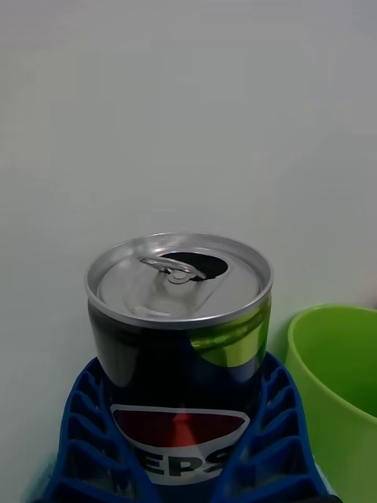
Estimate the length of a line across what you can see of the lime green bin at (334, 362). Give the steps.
Physical span ≈ 16.4 cm
Edge pixels: (331, 306), (331, 484)
Apparent span = 484 − 306 = 178 px
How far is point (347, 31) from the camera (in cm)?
23.4
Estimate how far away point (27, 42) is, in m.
0.15
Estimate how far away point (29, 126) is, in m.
0.16
